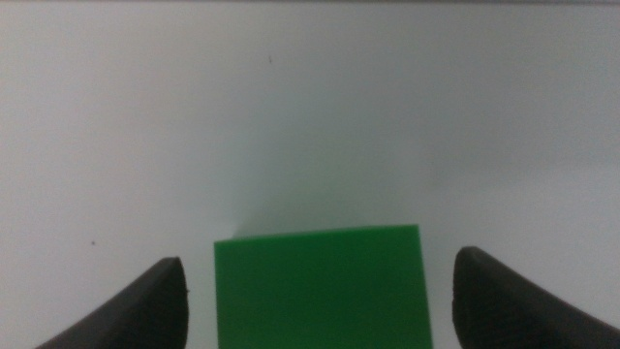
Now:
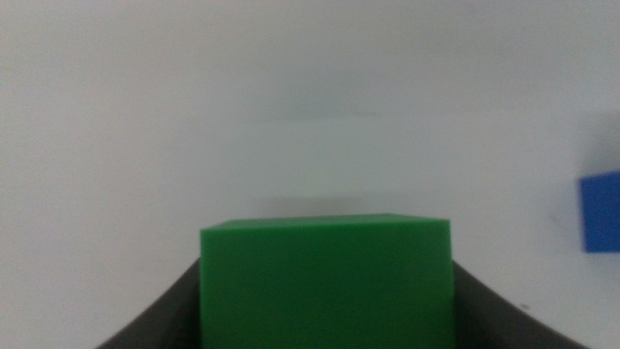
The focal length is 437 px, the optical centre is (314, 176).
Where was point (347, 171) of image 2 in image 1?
out of view
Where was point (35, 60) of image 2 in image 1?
out of view
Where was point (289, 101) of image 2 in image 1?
out of view
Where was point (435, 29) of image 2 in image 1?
out of view
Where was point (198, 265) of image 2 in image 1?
on the gripper
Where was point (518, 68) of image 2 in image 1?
out of view
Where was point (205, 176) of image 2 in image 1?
out of view
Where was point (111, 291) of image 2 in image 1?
out of view
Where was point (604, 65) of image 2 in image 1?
out of view
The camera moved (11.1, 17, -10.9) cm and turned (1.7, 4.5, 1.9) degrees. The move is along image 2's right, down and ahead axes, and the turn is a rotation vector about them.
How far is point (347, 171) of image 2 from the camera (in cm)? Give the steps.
Same point in image 1: out of view, so can't triangulate
Depth by eye ≈ 26.9 cm
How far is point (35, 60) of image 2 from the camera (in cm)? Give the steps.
Same point in image 1: out of view, so can't triangulate
Depth by eye ≈ 25.5 cm
